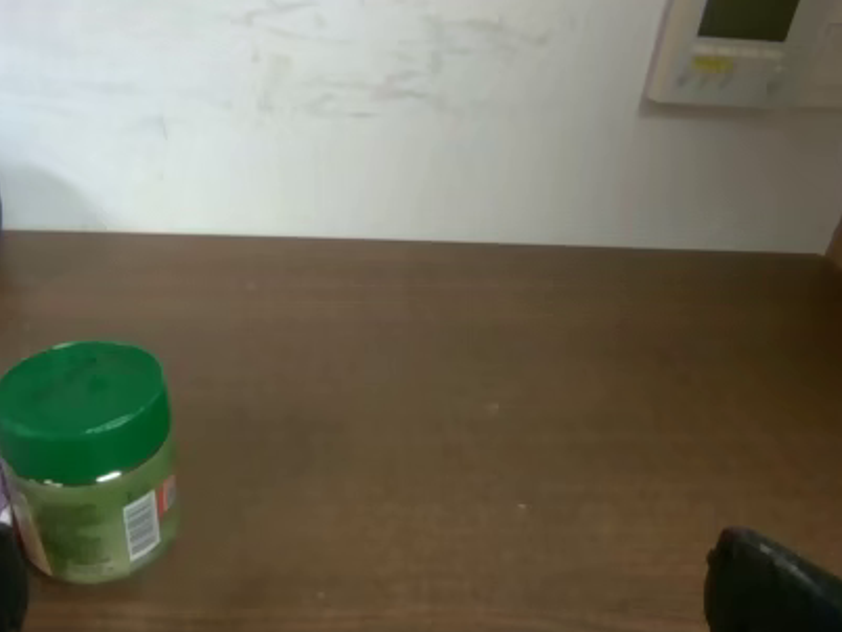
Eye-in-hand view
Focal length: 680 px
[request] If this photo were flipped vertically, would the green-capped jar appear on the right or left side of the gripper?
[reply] left
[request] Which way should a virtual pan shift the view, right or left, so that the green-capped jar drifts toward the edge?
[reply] right
